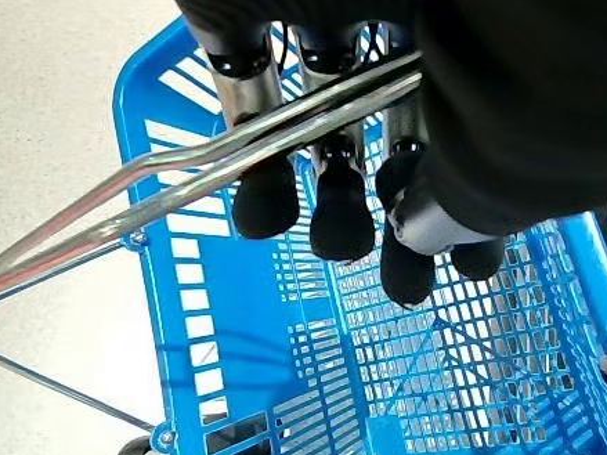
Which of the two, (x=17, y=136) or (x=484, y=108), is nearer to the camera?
(x=484, y=108)

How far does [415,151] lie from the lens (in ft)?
0.449

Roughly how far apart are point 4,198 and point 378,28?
784 mm

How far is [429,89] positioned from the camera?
70 mm

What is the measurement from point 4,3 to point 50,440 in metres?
0.770

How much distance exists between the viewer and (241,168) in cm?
11.2

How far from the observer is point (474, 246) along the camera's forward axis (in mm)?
124

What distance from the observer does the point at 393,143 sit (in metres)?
0.142

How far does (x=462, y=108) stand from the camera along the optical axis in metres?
0.063

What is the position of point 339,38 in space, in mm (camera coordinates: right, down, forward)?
(9, -47, 113)

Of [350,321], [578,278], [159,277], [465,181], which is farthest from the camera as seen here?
[350,321]

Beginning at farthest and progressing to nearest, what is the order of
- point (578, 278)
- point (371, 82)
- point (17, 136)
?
point (17, 136) > point (578, 278) > point (371, 82)

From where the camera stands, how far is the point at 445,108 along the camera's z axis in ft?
0.220

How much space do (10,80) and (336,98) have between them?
0.900 metres

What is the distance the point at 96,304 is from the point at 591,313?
694 millimetres

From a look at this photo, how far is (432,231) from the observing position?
0.338ft

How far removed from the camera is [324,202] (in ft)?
0.436

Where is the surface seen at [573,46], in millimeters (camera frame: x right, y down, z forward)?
(31, -20, 49)

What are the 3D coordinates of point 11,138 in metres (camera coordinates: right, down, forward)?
(-0.482, -0.144, 0.777)

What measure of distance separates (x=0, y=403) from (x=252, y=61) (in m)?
0.731

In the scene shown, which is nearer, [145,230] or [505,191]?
[505,191]

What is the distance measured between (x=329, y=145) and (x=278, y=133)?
32mm

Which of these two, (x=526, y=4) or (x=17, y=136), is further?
(x=17, y=136)
